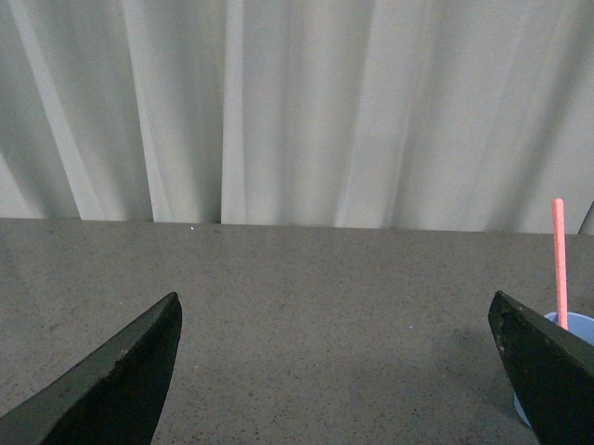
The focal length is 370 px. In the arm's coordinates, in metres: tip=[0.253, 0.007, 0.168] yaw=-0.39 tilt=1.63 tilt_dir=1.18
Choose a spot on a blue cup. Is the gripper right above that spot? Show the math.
Blue cup: at (582, 326)
Where the gripper would land: below the image
Gap right in the image ≈ 0.264 m
Gap up in the image ≈ 0.182 m
Image right, in the arm's axes = (cos(yaw), sin(yaw)) = (cos(-0.39), sin(-0.39)) = (0.925, -0.380)
Image up, in the arm's axes = (-sin(yaw), cos(yaw)) = (0.380, 0.925)
Move = gap right × image right + gap up × image up = 0.264 × (0.925, -0.380) + 0.182 × (0.380, 0.925) = (0.313, 0.068) m
Goal = tip + move = (0.253, 0.007) + (0.313, 0.068) = (0.566, 0.075) m
Length of the move = √(0.313² + 0.068²) = 0.320 m
Lined up (within 0.02 m)? 0.320 ≥ 0.02, so no
